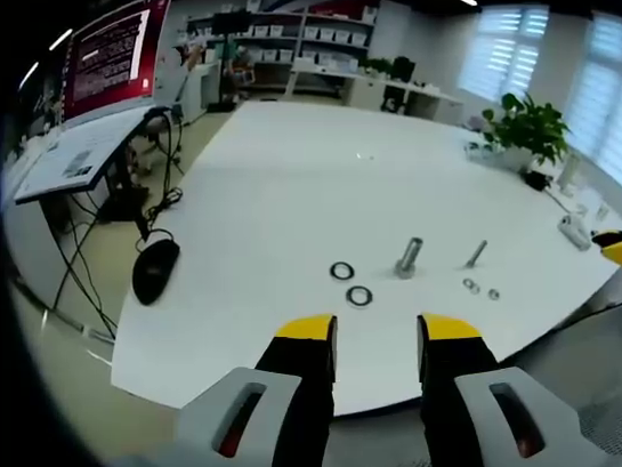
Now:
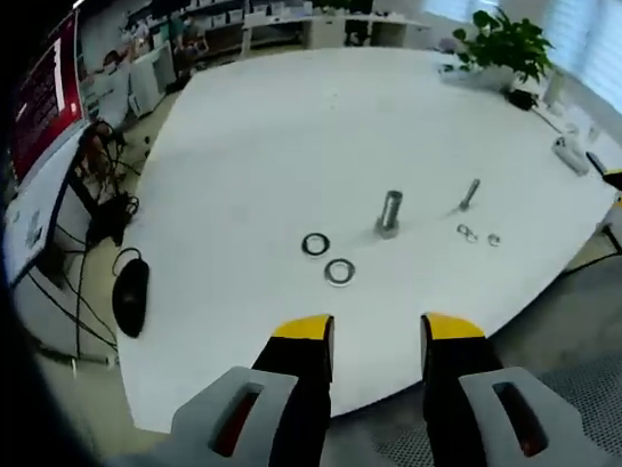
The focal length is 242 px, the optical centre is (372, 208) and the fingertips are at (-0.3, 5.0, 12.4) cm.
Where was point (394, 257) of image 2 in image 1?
[408, 294]
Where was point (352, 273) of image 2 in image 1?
[370, 300]
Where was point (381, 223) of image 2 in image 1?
[401, 264]
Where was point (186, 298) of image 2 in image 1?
[210, 286]
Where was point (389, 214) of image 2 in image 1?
[410, 256]
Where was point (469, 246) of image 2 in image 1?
[472, 296]
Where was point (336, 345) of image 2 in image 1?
[338, 346]
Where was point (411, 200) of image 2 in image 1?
[428, 251]
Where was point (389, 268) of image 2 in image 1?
[402, 302]
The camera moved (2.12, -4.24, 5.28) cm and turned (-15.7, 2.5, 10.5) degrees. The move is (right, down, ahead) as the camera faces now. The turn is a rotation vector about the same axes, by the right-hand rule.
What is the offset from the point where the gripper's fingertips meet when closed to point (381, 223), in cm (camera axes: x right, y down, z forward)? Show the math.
In image 1: (401, 264)
Lens distortion: small
With the camera's turn undone = (401, 264) rotated by (15.7, -2.5, -10.5) degrees = (393, 192)
Disparity in y = 192 - 223 = -31 px
Pixels from centre = 192 - 208 = -16 px
Depth = (focal length * move down - pixels from centre * move ahead) / disparity = (242 * (-4.24) - (-16) * 5.28) / (-31) = (-1026.08 - (-84.48)) / (-31) = -941.6 / (-31) = 30.4 cm
Right of the camera = (x - centre x) * depth / focal length = (381 - 372) * 30.4 / 242 = 1.1 cm
Down from the camera = (y - centre y) * depth / focal length = (223 - 208) * 30.4 / 242 = 1.9 cm
Offset = (right, down, depth) - fingertips = (1.1, 1.9, 30.4) - (-0.3, 5.0, 12.4) = (1.4, -3.1, 18.0) cm
Would the fingertips close on that exact spot? no
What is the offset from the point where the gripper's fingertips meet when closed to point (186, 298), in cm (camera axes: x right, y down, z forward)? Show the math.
In image 1: (210, 286)
Lens distortion: too large to triangulate
Estimated depth ~ 21.9 cm
Right of the camera ~ -23.1 cm
Down from the camera ~ 11.1 cm
Offset = (right, down, depth) - fingertips = (-23.1, 11.1, 21.9) - (-0.3, 5.0, 12.4) = (-22.8, 6.1, 9.5) cm
Would the fingertips close on that exact spot? no
